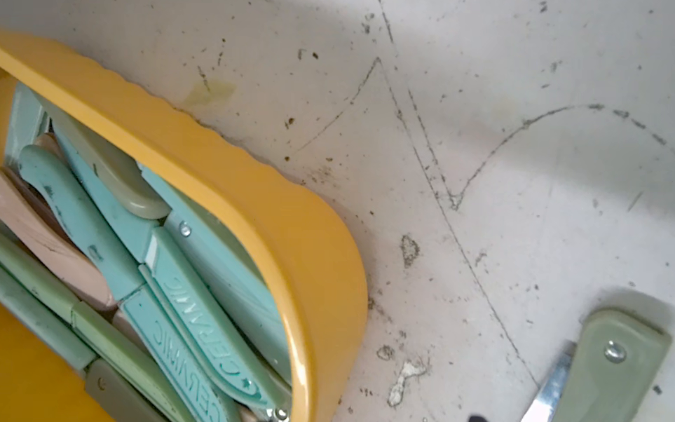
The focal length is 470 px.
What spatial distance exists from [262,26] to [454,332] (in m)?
0.131

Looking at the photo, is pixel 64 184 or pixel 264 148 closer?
pixel 264 148

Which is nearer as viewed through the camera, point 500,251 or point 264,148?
point 500,251

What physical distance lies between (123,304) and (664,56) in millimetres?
221

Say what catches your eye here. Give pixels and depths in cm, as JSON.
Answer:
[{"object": "lone sage-handled knife", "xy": [599, 407], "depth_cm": 14.1}]

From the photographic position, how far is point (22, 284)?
0.251 m

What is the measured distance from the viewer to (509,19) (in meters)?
0.142

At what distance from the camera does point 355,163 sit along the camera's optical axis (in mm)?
175

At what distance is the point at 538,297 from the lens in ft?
0.501

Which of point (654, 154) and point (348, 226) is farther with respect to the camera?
point (348, 226)

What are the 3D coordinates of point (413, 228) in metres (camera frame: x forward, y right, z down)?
(0.169, 0.028, 0.006)

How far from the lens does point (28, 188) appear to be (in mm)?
246

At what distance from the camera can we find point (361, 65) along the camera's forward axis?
0.168 meters

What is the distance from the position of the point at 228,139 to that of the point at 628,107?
149 mm

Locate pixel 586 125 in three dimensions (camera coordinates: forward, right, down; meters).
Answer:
(0.137, 0.076, -0.024)

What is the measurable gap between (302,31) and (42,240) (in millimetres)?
166

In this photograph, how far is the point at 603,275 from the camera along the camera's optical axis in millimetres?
142

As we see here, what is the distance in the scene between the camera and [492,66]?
0.483 ft
